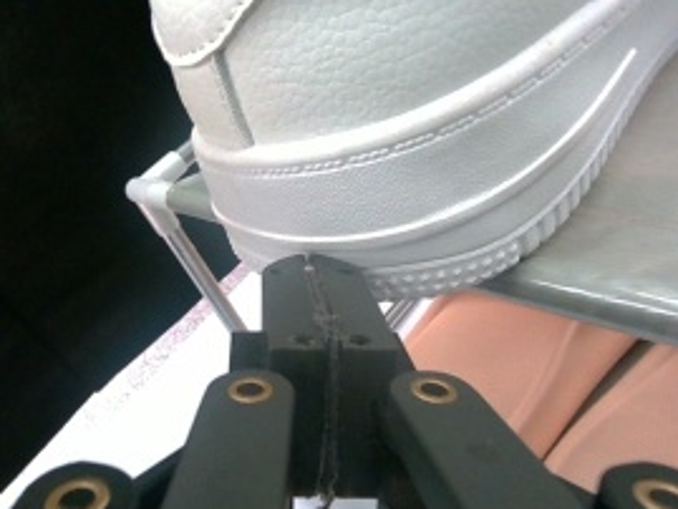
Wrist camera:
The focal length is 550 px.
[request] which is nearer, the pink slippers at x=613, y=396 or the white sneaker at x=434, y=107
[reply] The nearer one is the white sneaker.
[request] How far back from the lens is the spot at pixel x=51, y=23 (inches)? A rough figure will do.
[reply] It's about 38 inches away.
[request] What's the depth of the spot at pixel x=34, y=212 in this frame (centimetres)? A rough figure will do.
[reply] Depth: 102 centimetres.
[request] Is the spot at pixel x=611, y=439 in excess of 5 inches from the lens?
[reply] Yes
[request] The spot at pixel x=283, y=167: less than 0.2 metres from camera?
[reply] Yes
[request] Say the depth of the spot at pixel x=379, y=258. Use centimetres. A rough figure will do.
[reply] Roughly 12 centimetres.
